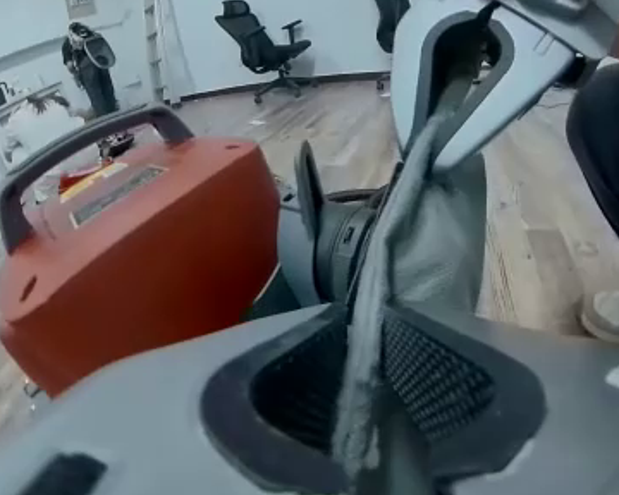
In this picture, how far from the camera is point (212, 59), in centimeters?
280.6 centimeters
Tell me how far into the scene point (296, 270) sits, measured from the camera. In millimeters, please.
154 millimeters
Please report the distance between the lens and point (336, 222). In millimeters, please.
147 millimeters
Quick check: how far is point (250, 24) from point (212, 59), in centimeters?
96.0 centimeters
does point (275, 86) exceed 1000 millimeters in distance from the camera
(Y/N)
Y
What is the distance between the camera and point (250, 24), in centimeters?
211.2 centimeters
